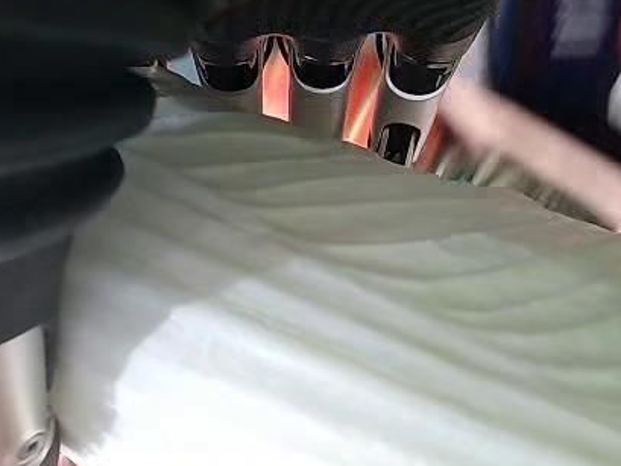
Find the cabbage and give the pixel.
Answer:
[427,422]

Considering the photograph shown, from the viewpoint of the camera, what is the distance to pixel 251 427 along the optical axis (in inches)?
3.18

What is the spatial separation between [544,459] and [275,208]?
64 mm

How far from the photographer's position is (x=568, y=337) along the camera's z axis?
0.087 meters

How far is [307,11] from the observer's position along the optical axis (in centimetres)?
8.1

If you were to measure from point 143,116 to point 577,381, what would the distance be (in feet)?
0.265

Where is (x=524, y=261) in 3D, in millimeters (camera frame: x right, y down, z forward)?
(42, 6, 97)

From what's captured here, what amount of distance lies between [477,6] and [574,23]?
568 millimetres

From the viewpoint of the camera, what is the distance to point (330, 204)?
98mm

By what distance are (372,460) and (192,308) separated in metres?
0.041

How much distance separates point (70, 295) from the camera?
0.281ft

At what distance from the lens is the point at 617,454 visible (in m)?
0.076

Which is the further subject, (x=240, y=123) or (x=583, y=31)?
(x=583, y=31)

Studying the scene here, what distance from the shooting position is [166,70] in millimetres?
113

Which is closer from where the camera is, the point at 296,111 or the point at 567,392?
the point at 567,392

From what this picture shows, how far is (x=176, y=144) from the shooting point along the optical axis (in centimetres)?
10.3

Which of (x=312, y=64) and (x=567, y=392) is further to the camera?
(x=312, y=64)

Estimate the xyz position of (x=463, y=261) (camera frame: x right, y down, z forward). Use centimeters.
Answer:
(3.0, 0.6, 9.6)
